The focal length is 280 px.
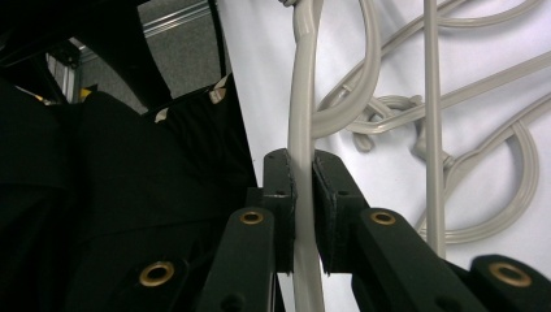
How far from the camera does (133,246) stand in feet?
0.823

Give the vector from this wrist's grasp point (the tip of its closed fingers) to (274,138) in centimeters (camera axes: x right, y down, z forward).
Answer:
(-0.9, -2.2, 14.6)

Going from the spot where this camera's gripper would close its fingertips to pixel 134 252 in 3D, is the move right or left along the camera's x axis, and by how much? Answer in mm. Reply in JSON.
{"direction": "left", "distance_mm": 134}

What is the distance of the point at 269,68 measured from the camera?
0.289m

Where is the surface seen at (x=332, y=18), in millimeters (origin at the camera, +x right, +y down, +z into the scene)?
(60, -144, 296)

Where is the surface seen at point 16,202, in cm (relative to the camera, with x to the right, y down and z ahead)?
(-19.0, 3.4, 20.6)

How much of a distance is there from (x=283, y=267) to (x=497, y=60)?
273mm

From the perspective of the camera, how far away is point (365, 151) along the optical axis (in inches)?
9.25

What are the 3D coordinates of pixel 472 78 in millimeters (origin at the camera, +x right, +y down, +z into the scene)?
(169, -66, 240)

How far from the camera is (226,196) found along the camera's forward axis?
1.058 ft

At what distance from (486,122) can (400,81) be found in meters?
0.075

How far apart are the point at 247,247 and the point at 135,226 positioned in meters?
0.236

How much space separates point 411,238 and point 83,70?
1689mm

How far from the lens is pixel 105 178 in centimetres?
27.7

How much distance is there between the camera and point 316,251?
0.091m

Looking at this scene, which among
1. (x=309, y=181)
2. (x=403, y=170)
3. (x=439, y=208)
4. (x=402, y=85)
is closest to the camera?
(x=309, y=181)

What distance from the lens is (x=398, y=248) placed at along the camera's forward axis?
0.061 meters

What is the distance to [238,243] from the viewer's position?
0.206 feet

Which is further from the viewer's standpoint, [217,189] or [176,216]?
[217,189]

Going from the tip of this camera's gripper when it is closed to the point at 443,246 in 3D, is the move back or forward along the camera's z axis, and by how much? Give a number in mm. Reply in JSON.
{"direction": "forward", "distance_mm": 81}

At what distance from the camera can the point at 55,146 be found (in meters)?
0.248

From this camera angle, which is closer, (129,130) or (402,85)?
(402,85)

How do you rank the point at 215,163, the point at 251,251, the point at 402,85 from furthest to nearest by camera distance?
the point at 215,163 > the point at 402,85 > the point at 251,251

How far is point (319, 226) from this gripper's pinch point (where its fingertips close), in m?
0.028

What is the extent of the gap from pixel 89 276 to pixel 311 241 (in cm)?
23.6

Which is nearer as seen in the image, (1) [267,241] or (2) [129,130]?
(1) [267,241]

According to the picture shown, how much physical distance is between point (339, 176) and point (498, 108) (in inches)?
8.49
